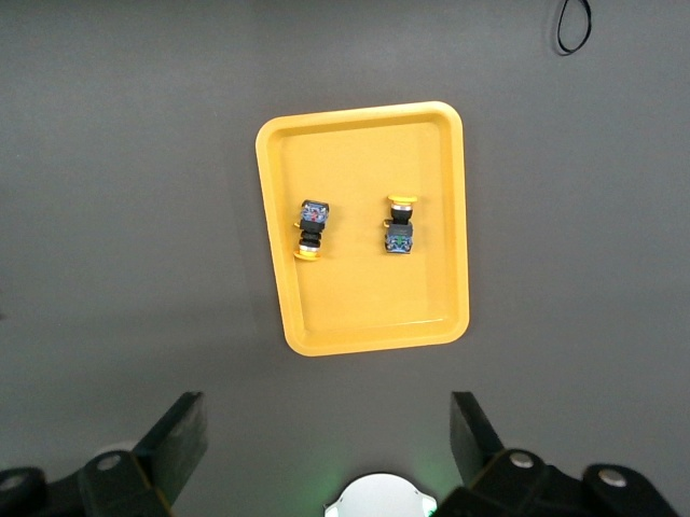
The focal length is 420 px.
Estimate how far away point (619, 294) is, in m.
0.61
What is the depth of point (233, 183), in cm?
57.1
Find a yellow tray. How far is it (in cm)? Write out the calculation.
Position in the image: (362, 298)
Edges: (356, 109), (381, 349)
Size in the image = √((381 − 356)² + (349 − 109)²) = 241 px
Real size ≈ 33.2 cm
Distance from the camera = focal length × real size / size in the image = 420 × 33.2 / 241 = 57.9 cm
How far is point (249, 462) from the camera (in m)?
0.69
